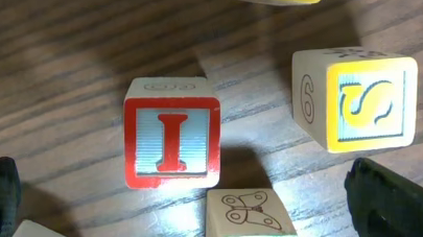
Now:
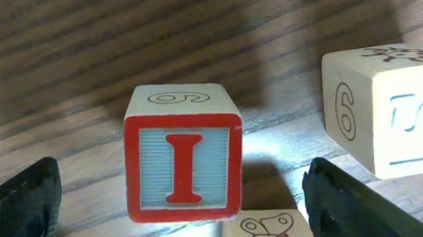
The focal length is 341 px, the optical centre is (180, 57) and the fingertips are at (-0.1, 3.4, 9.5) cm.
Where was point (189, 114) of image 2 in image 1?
[177, 97]
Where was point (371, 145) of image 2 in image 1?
[324, 125]
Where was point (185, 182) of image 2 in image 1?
[173, 153]
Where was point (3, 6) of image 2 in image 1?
[22, 9]
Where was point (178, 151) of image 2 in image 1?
[168, 128]
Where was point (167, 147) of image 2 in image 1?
[159, 124]
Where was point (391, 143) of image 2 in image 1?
[339, 123]
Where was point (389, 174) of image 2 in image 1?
[337, 149]
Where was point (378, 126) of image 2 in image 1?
[330, 108]
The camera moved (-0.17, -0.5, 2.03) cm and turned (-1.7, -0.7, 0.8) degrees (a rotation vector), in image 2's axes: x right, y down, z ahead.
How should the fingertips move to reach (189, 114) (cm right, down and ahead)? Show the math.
In image 1: (177, 97)
Lens distortion: small
With the camera's turn undone = (177, 97) rotated by (1.7, 0.7, -0.8) degrees = (182, 87)
Shift in y = 87 - 114 = -27 px
Pixels from centre = 87 - 57 = 30 px
Depth = (focal length * move down - pixels from centre * move ahead) / shift = (341 * (-0.5) - 30 * 2.03) / (-27) = (-170.5 - 60.9) / (-27) = -231.4 / (-27) = 8.6 cm
Right of the camera = (x - centre x) * depth / focal length = (189 - 180) * 8.6 / 341 = 0.2 cm
Down from the camera = (y - centre y) * depth / focal length = (114 - 57) * 8.6 / 341 = 1.4 cm
Offset = (right, down, depth) - fingertips = (0.2, 1.4, 8.6) - (-0.1, 3.4, 9.5) = (0.3, -2.0, -0.9) cm
Would the fingertips close on that exact spot? no
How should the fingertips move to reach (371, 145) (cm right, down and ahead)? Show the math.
In image 1: (324, 125)
Lens distortion: small
With the camera's turn undone = (324, 125) rotated by (1.7, 0.7, -0.8) degrees = (329, 113)
Shift in x = 329 - 371 = -42 px
Pixels from centre = 329 - 180 = 149 px
Depth = (focal length * move right - pixels from centre * move ahead) / shift = (341 * (-0.17) - 149 * 2.03) / (-42) = (-57.97 - 302.47) / (-42) = -360.44 / (-42) = 8.6 cm
Right of the camera = (x - centre x) * depth / focal length = (371 - 180) * 8.6 / 341 = 4.8 cm
Down from the camera = (y - centre y) * depth / focal length = (145 - 57) * 8.6 / 341 = 2.2 cm
Offset = (right, down, depth) - fingertips = (4.8, 2.2, 8.6) - (-0.1, 3.4, 9.5) = (4.9, -1.2, -0.9) cm
Would the fingertips close on that exact spot? maybe
